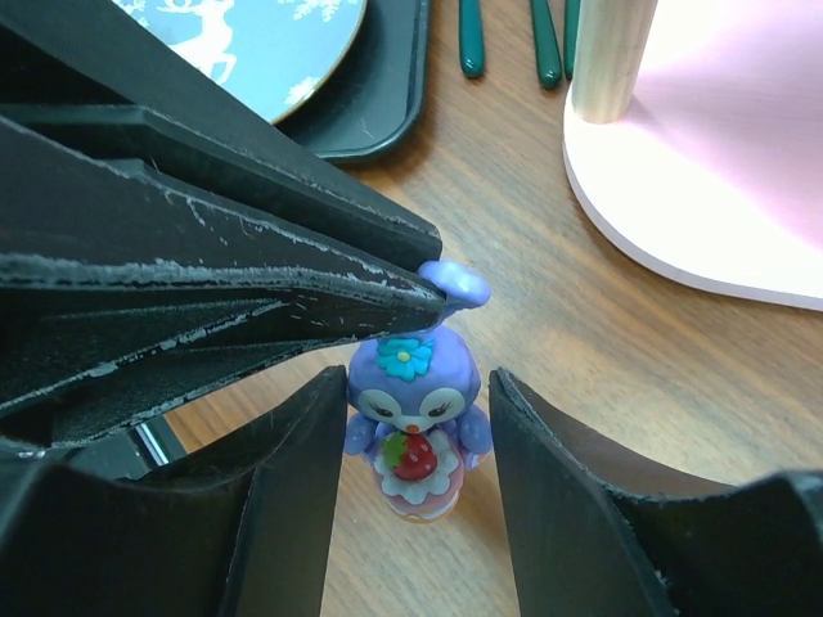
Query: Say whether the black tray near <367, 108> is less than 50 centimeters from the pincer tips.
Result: yes
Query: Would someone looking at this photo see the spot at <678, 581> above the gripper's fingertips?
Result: no
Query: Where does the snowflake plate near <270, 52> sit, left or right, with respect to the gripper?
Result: left
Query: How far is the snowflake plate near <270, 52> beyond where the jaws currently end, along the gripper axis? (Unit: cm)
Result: 27.9 centimeters
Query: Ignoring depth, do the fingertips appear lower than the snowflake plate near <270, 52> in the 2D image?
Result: yes
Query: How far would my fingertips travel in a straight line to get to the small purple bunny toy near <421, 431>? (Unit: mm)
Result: 18 millimeters
